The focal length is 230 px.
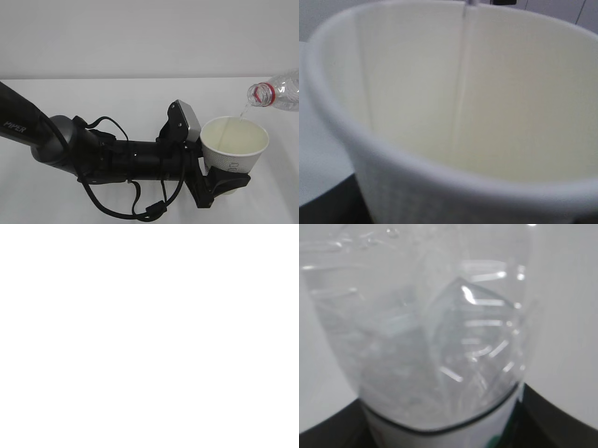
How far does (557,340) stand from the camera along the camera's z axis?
34.1cm

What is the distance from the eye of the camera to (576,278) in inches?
14.32

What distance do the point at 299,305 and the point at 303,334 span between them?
3.7 cm

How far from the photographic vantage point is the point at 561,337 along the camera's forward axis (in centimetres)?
34.3

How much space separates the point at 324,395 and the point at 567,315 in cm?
34.7

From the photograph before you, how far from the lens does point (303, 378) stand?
0.281m

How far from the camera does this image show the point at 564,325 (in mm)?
347

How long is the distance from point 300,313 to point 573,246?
42.0 cm

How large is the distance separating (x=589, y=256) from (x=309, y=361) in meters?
0.441

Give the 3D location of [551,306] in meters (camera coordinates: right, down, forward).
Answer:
(0.154, -0.031, 0.348)

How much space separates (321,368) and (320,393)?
0.030m

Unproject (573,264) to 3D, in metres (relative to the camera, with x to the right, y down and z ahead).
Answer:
(0.198, -0.101, 0.371)

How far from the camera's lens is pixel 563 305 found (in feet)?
1.146

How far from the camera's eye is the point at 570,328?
1.131 feet

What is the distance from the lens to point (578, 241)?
1.261ft

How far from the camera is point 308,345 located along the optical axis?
0.293 metres

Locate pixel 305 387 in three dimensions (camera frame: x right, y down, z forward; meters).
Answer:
(-0.173, 0.072, 0.277)
